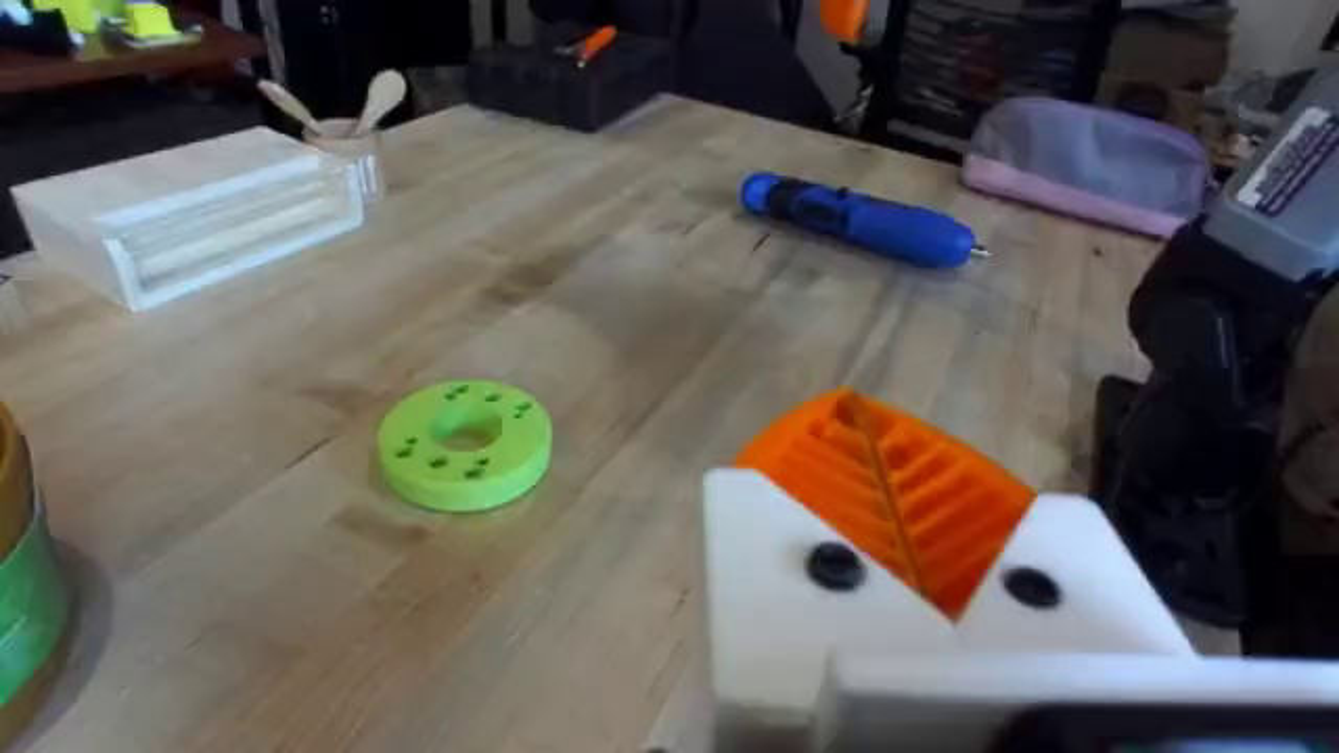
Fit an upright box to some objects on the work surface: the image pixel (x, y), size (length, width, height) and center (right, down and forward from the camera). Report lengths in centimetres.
lime green ring: [450, 446]; [8.7, 7.9, 2.2]; [-10.6, 3.9, 39.9] cm

